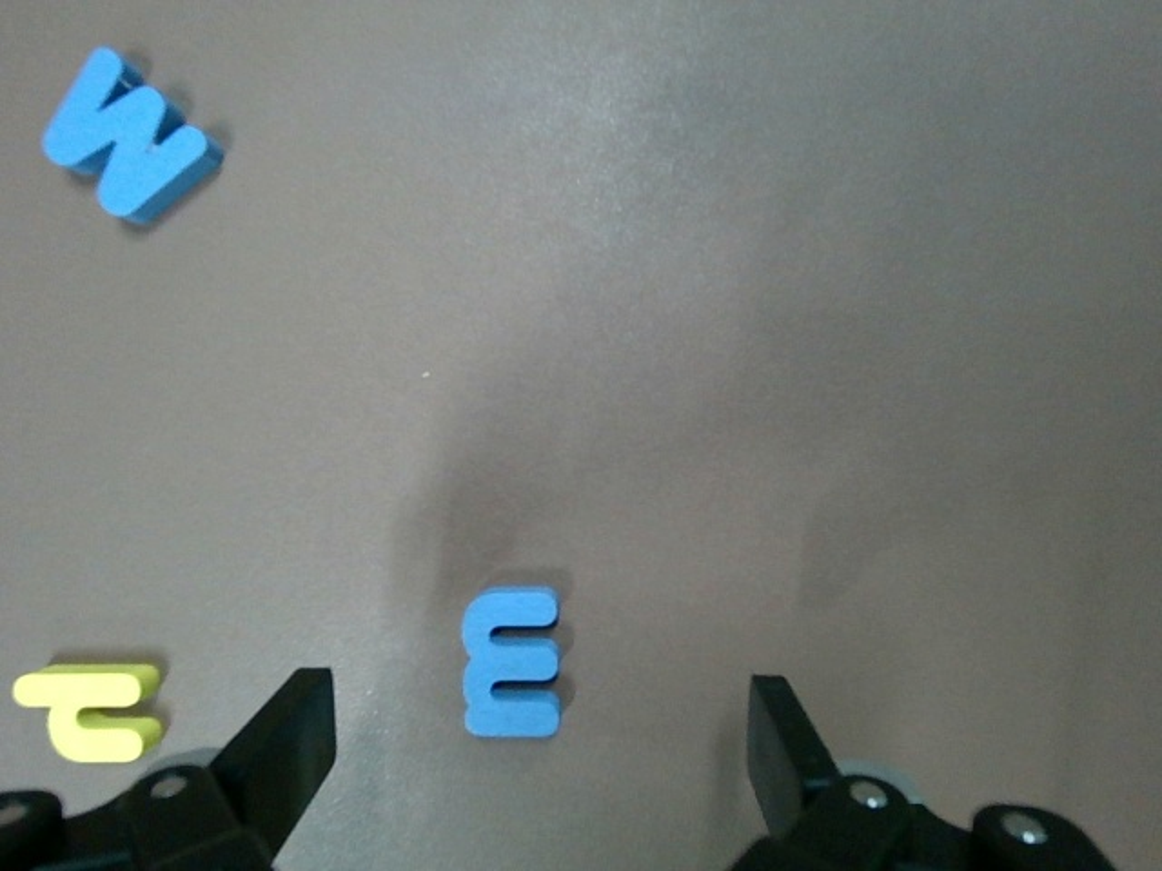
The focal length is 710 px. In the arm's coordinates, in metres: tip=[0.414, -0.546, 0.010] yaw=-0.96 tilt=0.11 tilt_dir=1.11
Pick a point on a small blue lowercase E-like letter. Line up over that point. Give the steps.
Small blue lowercase E-like letter: pixel (511, 665)
Going straight down, the gripper lands at: (547, 693)
Error right in the picture ≈ -0.008 m
Error up in the picture ≈ 0.007 m
Picture right, in the arm's axes = (cos(yaw), sin(yaw)) = (cos(-0.96), sin(-0.96)) = (0.574, -0.819)
Picture up, in the arm's axes = (-sin(yaw), cos(yaw)) = (0.819, 0.574)
Move = error right × picture right + error up × picture up = -0.008 × (0.574, -0.819) + 0.007 × (0.819, 0.574) = (0.001, 0.011) m
New position = tip + move = (0.414, -0.546) + (0.001, 0.011) = (0.415, -0.535) m
Distance to move = √(0.001² + 0.011²) = 0.011 m
Lined up before the move (within 0.02 m)? 0.011 < 0.02, so yes
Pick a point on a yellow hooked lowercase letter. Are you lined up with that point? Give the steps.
Yellow hooked lowercase letter: pixel (93, 708)
Going straight down, the gripper lands at: (547, 693)
Error right in the picture ≈ -0.122 m
Error up in the picture ≈ -0.006 m
Picture right, in the arm's axes = (cos(yaw), sin(yaw)) = (cos(-0.96), sin(-0.96)) = (0.574, -0.819)
Picture up, in the arm's axes = (-sin(yaw), cos(yaw)) = (0.819, 0.574)
Move = error right × picture right + error up × picture up = -0.122 × (0.574, -0.819) + (-0.006) × (0.819, 0.574) = (-0.075, 0.096) m
New position = tip + move = (0.414, -0.546) + (-0.075, 0.096) = (0.339, -0.450) m
Distance to move = √((-0.075)² + 0.096²) = 0.122 m
Lined up (within 0.02 m)? 0.122 ≥ 0.02, so no
